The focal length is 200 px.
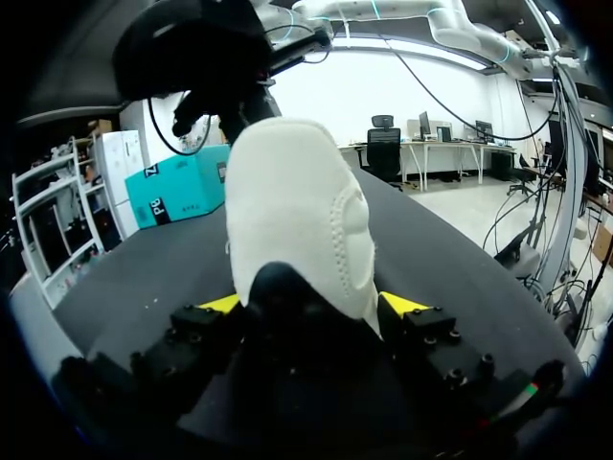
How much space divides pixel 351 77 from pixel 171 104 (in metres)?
3.43

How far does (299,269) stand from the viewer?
7.6 centimetres

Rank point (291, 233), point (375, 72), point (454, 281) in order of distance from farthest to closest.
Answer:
point (375, 72)
point (454, 281)
point (291, 233)

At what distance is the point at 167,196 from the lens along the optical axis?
401 mm

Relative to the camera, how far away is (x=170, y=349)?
0.05 meters

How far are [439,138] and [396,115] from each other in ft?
2.77

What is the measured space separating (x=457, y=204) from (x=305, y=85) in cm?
287.1

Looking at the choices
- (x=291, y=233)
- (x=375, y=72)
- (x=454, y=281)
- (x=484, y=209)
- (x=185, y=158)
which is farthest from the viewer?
(x=375, y=72)

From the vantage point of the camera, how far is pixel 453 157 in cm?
304.7

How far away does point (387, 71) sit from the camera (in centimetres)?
256.1

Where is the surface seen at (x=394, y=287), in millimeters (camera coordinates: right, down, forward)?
(65, 48, 143)

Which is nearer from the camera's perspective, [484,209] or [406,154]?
[484,209]

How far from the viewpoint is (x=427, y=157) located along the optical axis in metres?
2.82

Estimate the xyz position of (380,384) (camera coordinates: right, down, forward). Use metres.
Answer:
(0.036, 0.083, 0.076)

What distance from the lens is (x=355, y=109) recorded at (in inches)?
113.12

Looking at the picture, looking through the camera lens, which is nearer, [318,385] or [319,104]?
[318,385]

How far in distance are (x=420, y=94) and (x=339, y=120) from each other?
1.72m

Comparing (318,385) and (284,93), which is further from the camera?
(284,93)

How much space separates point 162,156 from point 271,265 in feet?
14.01

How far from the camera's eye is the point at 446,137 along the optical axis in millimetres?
2624

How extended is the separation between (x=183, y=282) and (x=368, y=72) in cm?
375.2

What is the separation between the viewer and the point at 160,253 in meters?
0.27

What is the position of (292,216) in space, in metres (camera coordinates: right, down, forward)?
(-0.007, -0.004, 0.074)
